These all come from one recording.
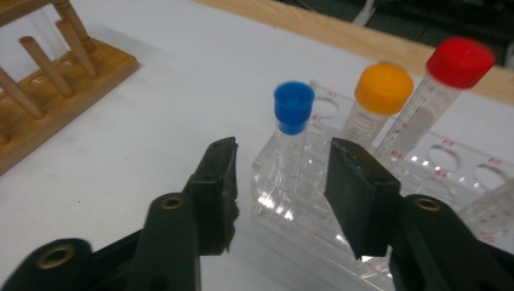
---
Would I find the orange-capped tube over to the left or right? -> right
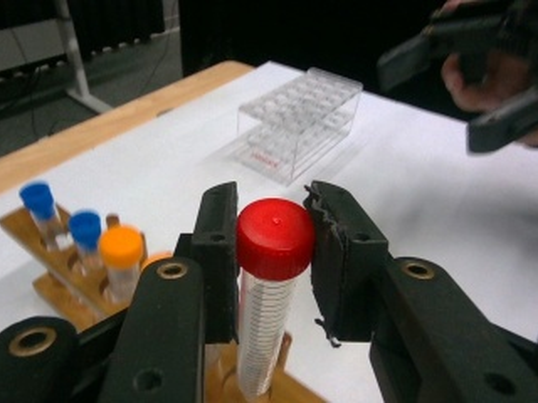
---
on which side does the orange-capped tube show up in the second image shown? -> left
